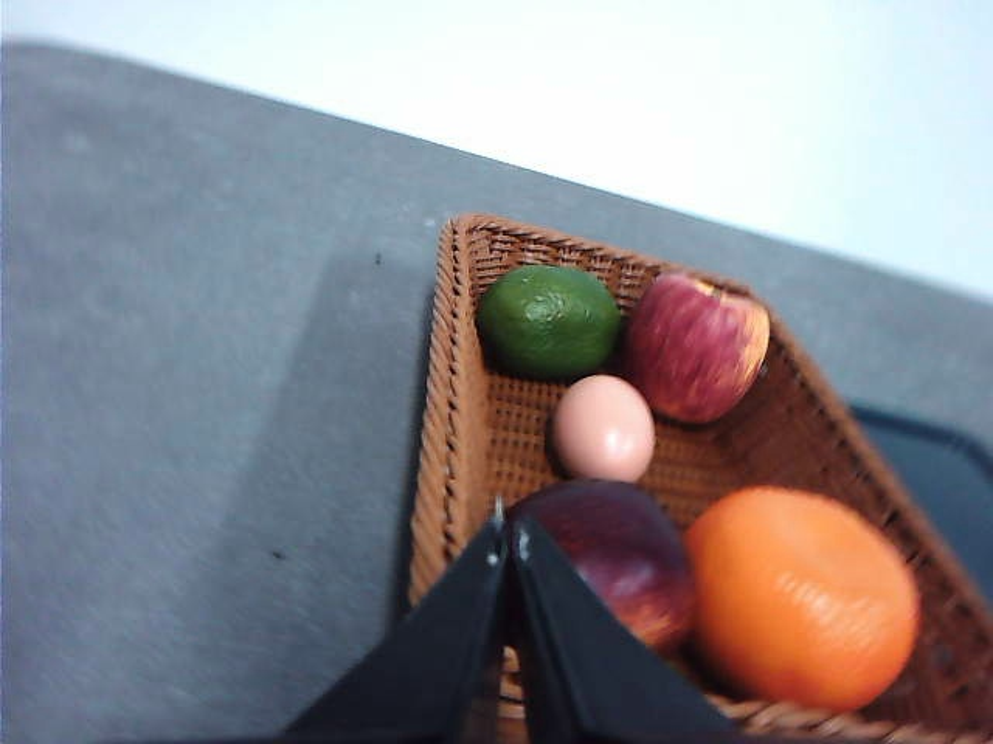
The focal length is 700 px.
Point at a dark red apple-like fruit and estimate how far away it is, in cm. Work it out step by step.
Location: (698, 337)
Opposite edges: (628, 327), (756, 374)
Apparent size = √((756 − 628)² + (374 − 327)²) = 136 px
Real size ≈ 6.8 cm
Distance = focal length × real size / apparent size = 700 × 6.8 / 136 = 35.0 cm
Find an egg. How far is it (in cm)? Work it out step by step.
Location: (601, 419)
Opposite edges: (553, 428), (653, 428)
Apparent size = 653 − 553 = 100 px
Real size ≈ 4.3 cm
Distance = focal length × real size / apparent size = 700 × 4.3 / 100 = 30.1 cm
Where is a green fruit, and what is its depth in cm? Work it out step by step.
Location: (550, 318)
Opposite edges: (548, 267), (548, 378)
Apparent size = 378 − 267 = 111 px
Real size ≈ 5.6 cm
Distance = focal length × real size / apparent size = 700 × 5.6 / 111 = 35.3 cm
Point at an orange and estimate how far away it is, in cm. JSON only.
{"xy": [809, 605], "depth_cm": 21.5}
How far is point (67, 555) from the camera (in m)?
0.225
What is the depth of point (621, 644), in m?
0.084
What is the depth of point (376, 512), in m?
0.280
